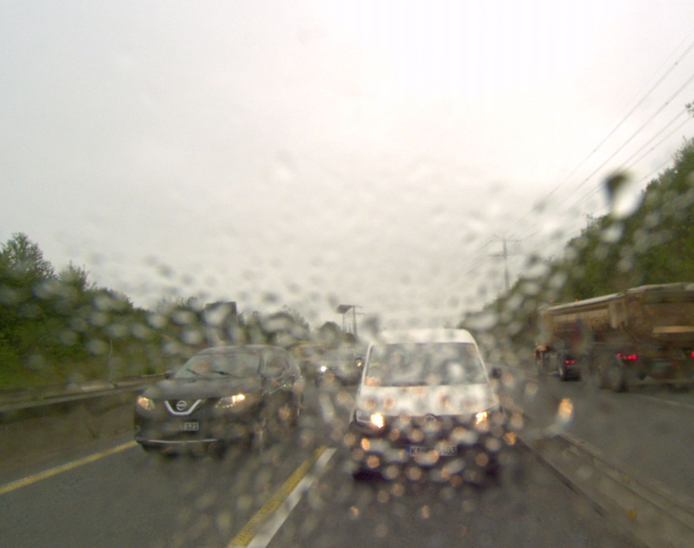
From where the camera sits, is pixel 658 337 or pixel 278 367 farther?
pixel 658 337

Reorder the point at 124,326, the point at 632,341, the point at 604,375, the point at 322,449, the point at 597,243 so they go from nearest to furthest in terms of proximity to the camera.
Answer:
the point at 322,449
the point at 632,341
the point at 604,375
the point at 597,243
the point at 124,326

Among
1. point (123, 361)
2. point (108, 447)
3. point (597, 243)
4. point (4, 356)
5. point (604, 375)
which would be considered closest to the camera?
point (108, 447)

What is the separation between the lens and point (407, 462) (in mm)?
5085

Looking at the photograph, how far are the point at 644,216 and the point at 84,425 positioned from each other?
42.9 meters

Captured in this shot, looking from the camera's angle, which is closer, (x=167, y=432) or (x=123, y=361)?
(x=167, y=432)

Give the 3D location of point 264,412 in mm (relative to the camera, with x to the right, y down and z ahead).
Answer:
(-1257, 2245, 8357)

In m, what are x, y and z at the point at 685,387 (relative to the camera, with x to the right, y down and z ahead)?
(8.12, 2.65, 11.31)

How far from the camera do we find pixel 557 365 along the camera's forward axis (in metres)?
20.2

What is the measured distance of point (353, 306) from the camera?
60.8 metres

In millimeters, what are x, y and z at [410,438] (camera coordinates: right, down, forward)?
(677, 1690, 5120)

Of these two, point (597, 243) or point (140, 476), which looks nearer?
point (140, 476)

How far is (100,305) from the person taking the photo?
185ft

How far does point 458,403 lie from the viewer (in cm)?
575

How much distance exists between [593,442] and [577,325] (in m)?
10.8

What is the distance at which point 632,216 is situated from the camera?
4316 cm

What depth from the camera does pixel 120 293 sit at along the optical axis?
71.6 meters

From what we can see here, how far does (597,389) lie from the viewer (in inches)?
623

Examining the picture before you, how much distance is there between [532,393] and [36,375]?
40.8 metres

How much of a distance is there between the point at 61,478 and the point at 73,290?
5341 centimetres

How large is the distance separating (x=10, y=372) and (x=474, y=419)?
41.9m

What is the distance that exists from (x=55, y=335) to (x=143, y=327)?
1825cm

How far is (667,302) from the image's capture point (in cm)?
1154
